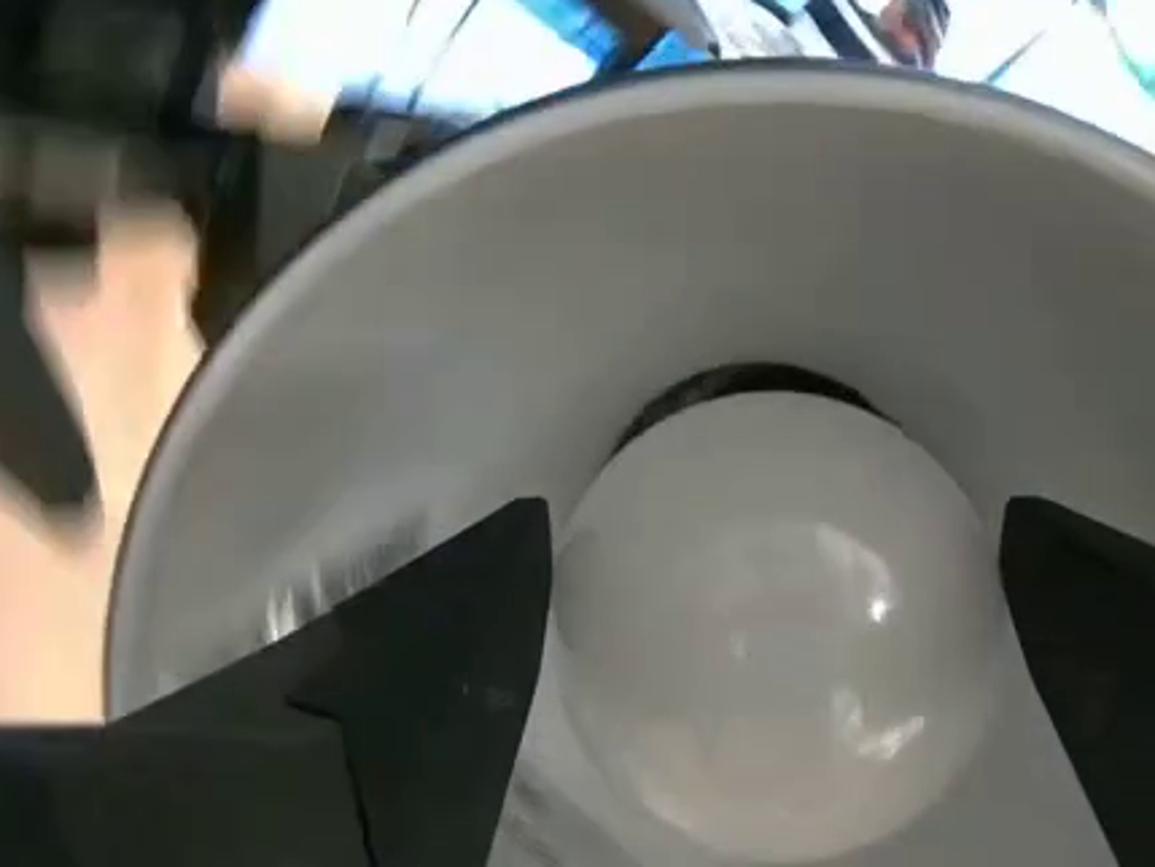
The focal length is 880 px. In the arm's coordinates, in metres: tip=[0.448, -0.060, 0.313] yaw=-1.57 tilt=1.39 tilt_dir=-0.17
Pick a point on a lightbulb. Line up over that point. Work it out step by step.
Lightbulb: at (768, 601)
Where the gripper would land: (786, 535)
Offset right in the picture: about -0.001 m
Offset up in the picture: about -0.010 m
Picture right, in the arm's axes = (cos(yaw), sin(yaw)) = (cos(-1.57), sin(-1.57)) = (0.001, -1.000)
Picture up, in the arm's axes = (-sin(yaw), cos(yaw)) = (1.000, 0.001)
Move = offset right * picture right + offset up * picture up = -0.001 * (0.001, -1.000) + (-0.010) * (1.000, 0.001) = (-0.010, 0.001) m
Goal = tip + move = (0.448, -0.060) + (-0.010, 0.001) = (0.438, -0.059) m
Distance to move = sqrt((-0.010)^2 + 0.001^2) = 0.010 m
Already lined up (within 0.02 m)? 0.010 < 0.02, so yes
